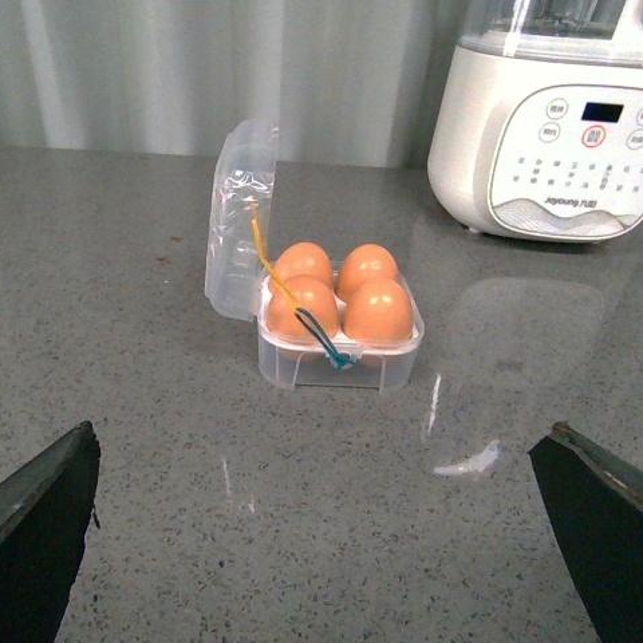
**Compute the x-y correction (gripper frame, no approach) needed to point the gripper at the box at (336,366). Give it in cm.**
The gripper should go 3.1 centimeters to the right and 10.4 centimeters down.

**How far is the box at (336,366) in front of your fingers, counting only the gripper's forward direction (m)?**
Roughly 0.181 meters ahead of the tips.

